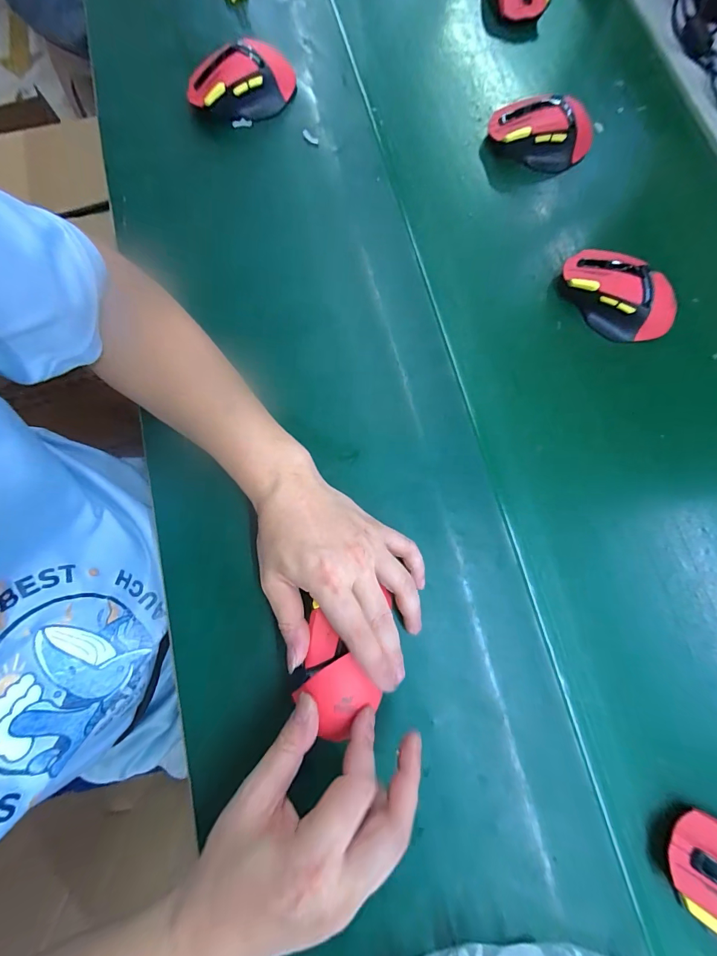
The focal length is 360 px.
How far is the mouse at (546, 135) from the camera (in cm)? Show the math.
Endpoints: (485, 136), (593, 136)
Real size ≈ 12.1 cm
Size in the image = 593 − 485 = 108 px
Distance = focal length × real size ÷ size in the image = 360 × 12.1 ÷ 108 = 40.3 cm
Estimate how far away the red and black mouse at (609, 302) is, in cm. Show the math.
Endpoints: (558, 292), (674, 292)
Real size ≈ 11.7 cm
Size in the image = 674 − 558 = 116 px
Distance = focal length × real size ÷ size in the image = 360 × 11.7 ÷ 116 = 36.3 cm
